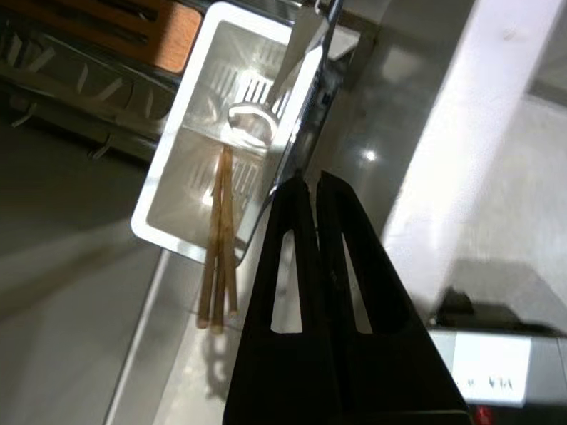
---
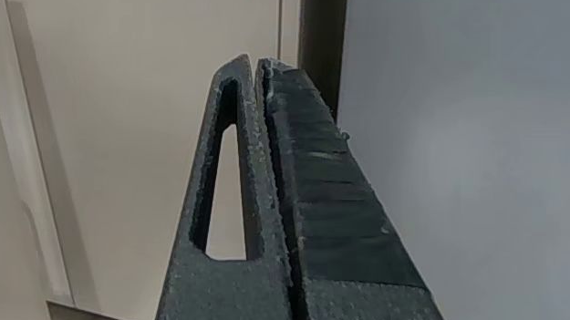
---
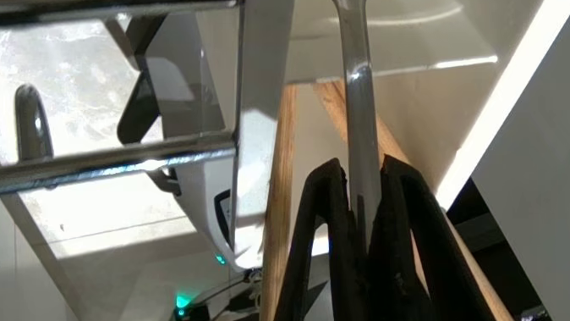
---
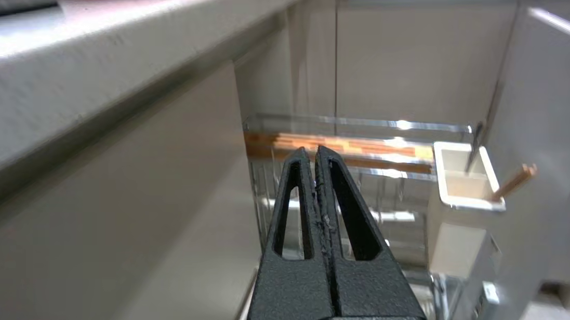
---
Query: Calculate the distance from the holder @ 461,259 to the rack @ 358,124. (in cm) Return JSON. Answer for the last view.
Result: {"estimate_cm": 37.0}
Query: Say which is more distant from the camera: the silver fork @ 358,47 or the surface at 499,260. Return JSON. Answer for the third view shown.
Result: {"estimate": "surface at 499,260"}
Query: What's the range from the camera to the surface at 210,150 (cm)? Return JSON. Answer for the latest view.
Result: {"estimate_cm": 36.9}
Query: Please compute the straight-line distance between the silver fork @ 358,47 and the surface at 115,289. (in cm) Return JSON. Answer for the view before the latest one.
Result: {"estimate_cm": 137.3}
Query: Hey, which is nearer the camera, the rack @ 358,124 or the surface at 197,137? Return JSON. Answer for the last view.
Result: {"estimate": "surface at 197,137"}
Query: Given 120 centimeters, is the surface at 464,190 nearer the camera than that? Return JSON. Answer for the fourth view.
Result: {"estimate": true}
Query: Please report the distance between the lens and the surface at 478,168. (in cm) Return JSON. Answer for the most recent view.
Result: {"estimate_cm": 52.6}
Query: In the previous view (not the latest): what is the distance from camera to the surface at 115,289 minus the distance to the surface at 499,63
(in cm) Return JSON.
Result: {"estimate_cm": 124.5}
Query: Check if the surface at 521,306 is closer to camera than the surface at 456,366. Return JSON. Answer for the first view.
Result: {"estimate": false}
